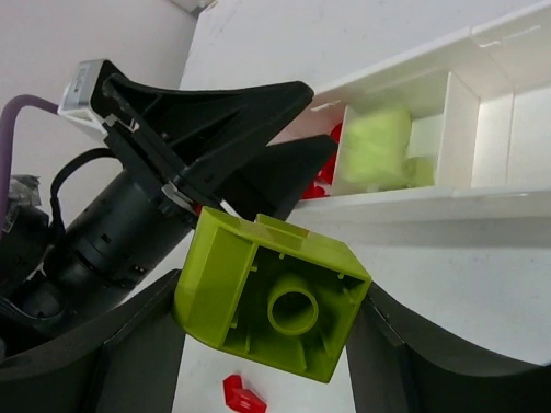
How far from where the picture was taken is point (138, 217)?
0.243 m

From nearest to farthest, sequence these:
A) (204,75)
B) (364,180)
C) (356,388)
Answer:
(356,388) < (364,180) < (204,75)

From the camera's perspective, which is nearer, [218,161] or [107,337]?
[107,337]

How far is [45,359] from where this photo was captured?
74 millimetres

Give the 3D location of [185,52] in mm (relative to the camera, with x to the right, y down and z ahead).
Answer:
(-183, -315, 892)

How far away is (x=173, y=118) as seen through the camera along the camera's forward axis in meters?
0.245

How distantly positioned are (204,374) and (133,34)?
0.652 m

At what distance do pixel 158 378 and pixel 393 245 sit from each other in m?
0.233

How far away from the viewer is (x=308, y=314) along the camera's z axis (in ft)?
0.380

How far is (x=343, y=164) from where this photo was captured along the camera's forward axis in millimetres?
323

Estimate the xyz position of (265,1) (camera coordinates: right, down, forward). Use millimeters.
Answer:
(-13, -283, 606)

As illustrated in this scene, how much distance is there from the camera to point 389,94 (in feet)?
1.007

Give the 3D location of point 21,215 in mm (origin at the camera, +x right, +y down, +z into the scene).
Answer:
(-136, 5, 231)

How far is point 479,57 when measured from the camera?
249mm

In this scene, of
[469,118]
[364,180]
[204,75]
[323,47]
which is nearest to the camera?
[469,118]

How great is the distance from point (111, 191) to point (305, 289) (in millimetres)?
176

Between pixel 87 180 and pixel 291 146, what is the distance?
580mm

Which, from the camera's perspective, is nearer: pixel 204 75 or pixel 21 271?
pixel 21 271

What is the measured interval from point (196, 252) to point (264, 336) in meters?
0.030

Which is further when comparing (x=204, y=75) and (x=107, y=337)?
(x=204, y=75)

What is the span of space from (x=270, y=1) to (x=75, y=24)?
0.378 meters

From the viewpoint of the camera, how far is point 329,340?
11.7 cm

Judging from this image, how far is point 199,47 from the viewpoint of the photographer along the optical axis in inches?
30.04
